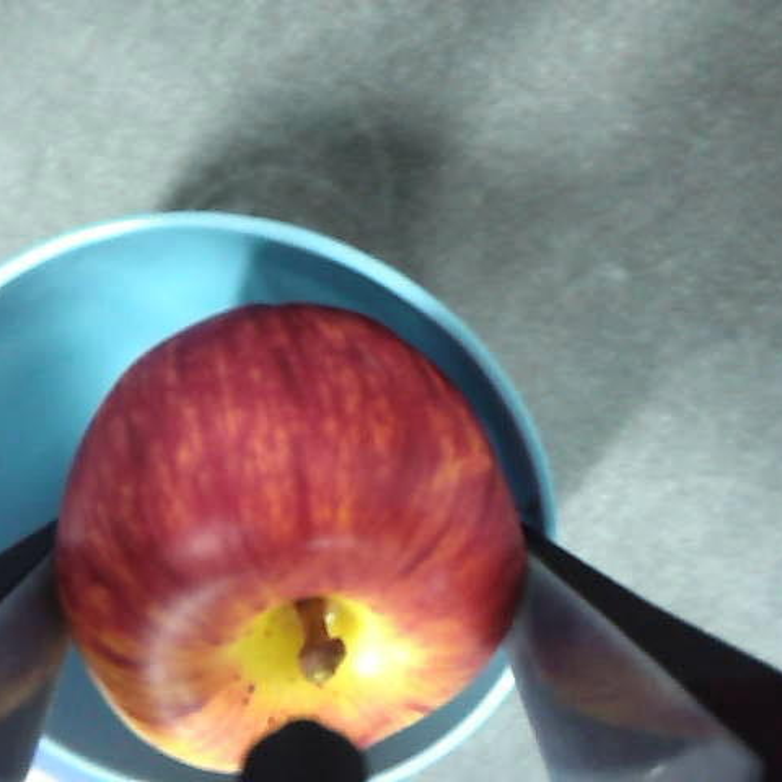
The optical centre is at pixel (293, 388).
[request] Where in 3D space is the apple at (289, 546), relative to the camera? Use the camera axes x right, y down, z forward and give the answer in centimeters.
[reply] (0.0, 1.9, 8.8)
